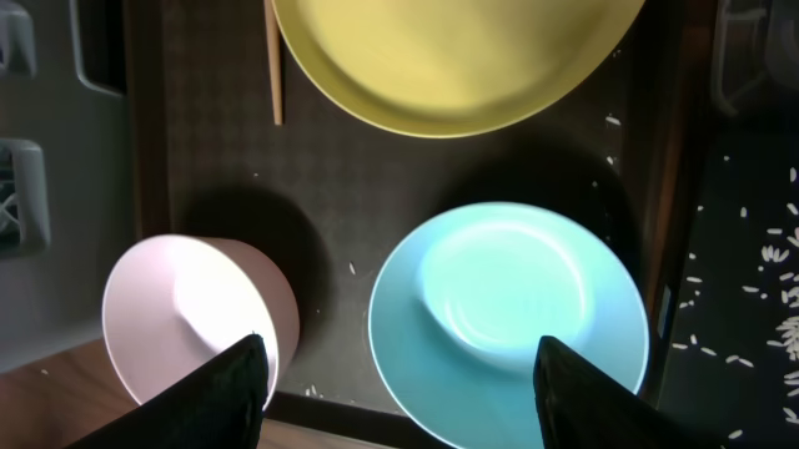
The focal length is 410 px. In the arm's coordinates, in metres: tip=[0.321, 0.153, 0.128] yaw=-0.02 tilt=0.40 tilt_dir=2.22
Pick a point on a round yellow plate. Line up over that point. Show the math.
Round yellow plate: at (437, 67)
Spot straight below the gripper: (459, 260)
Offset right in the image ≈ -0.013 m
Offset up in the image ≈ 0.102 m
Image right, in the arm's axes = (cos(yaw), sin(yaw)) = (cos(-0.02), sin(-0.02)) = (1.000, -0.020)
Image up, in the arm's axes = (-sin(yaw), cos(yaw)) = (0.020, 1.000)
Move = offset right * image right + offset up * image up = -0.013 * (1.000, -0.020) + 0.102 * (0.020, 1.000) = (-0.011, 0.102) m
New position = tip + move = (0.321, 0.153) + (-0.011, 0.102) = (0.310, 0.255) m
Length of the move = sqrt((-0.011)^2 + 0.102^2) = 0.103 m
Lined up before the move (within 0.02 m)? 0.103 >= 0.02, so no
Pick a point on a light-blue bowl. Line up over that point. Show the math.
Light-blue bowl: at (501, 276)
Spot straight below the gripper: (459, 260)
Offset right in the image ≈ 0.023 m
Offset up in the image ≈ -0.009 m
Image right, in the arm's axes = (cos(yaw), sin(yaw)) = (cos(-0.02), sin(-0.02)) = (1.000, -0.020)
Image up, in the arm's axes = (-sin(yaw), cos(yaw)) = (0.020, 1.000)
Move = offset right * image right + offset up * image up = 0.023 * (1.000, -0.020) + (-0.009) * (0.020, 1.000) = (0.023, -0.009) m
New position = tip + move = (0.321, 0.153) + (0.023, -0.009) = (0.344, 0.144) m
Length of the move = sqrt(0.023^2 + (-0.009)^2) = 0.025 m
Lined up before the move (within 0.02 m)? 0.025 >= 0.02, so no
